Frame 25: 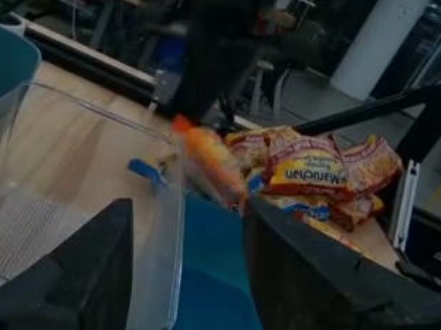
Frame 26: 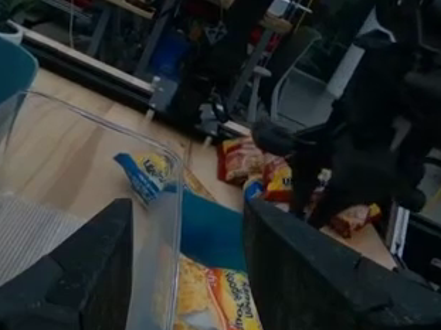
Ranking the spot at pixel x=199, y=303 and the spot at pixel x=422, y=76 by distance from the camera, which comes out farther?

the spot at pixel x=422, y=76

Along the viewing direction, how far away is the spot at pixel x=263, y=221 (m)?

roughly 0.09 m

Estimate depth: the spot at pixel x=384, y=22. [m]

roughly 0.44 m

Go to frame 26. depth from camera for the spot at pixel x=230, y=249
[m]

roughly 0.44 m

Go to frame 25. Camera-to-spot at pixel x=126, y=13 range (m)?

roughly 3.35 m

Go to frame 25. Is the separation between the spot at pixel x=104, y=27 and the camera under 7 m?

yes

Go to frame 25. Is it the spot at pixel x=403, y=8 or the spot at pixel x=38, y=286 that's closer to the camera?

the spot at pixel x=38, y=286

